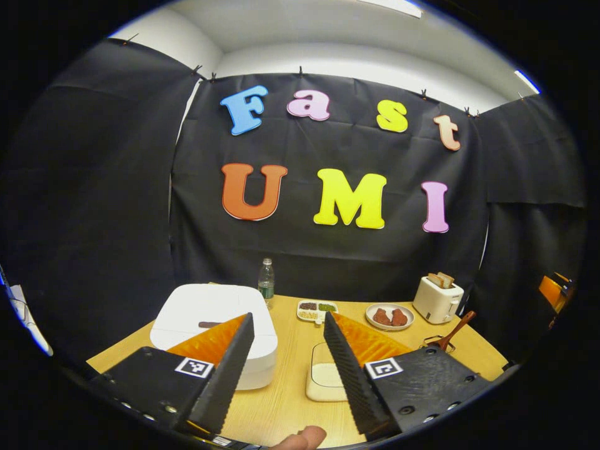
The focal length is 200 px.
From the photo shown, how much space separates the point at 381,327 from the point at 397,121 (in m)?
1.081

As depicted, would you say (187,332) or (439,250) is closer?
(187,332)

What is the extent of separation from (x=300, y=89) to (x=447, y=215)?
3.540 ft

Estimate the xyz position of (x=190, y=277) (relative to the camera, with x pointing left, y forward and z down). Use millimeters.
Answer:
(574, 898, 311)

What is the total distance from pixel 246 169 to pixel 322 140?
1.291 ft

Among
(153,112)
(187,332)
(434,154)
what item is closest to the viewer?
(187,332)

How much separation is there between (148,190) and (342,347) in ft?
3.236

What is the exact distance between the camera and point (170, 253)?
88.1 cm

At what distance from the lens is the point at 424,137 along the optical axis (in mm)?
812

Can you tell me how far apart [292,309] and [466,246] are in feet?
2.928

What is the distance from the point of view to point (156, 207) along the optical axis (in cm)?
77.4

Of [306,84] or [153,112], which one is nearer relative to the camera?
[153,112]

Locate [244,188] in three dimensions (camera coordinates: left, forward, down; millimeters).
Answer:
(261, 893, -195)

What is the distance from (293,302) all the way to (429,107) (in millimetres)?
1396

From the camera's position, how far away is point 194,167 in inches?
34.03

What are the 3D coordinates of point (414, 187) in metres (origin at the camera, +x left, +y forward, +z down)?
(-0.562, 0.854, -0.214)

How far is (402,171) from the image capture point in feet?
2.824

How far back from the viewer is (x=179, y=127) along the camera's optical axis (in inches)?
30.97

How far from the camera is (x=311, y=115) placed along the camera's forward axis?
858mm

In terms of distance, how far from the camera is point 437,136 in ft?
2.579

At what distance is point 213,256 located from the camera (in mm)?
889

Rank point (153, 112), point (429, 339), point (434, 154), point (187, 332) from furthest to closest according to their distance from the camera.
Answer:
point (434, 154), point (153, 112), point (429, 339), point (187, 332)
